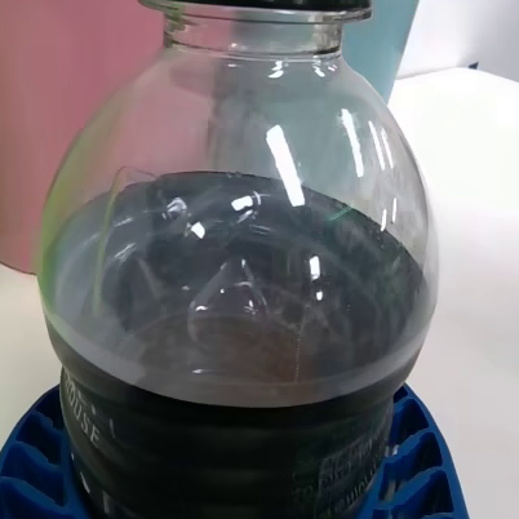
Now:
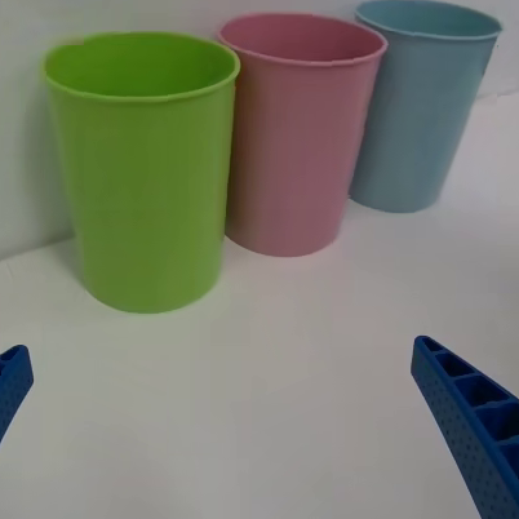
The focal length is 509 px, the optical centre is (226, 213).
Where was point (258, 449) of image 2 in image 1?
out of view
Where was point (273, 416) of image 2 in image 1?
out of view
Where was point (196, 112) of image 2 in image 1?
out of view
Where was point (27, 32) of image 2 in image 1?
out of view
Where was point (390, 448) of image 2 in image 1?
out of view
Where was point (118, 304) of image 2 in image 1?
out of view
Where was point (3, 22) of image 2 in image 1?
out of view
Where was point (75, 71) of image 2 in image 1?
out of view
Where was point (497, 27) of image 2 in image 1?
out of view
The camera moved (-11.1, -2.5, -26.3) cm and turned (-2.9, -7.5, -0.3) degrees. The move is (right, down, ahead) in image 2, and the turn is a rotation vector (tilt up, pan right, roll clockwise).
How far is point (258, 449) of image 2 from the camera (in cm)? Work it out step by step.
Match in image 1: out of view, so can't triangulate
Depth ≈ 37.7 cm
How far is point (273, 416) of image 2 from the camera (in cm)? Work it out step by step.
Match in image 1: out of view, so can't triangulate
Depth ≈ 40.2 cm
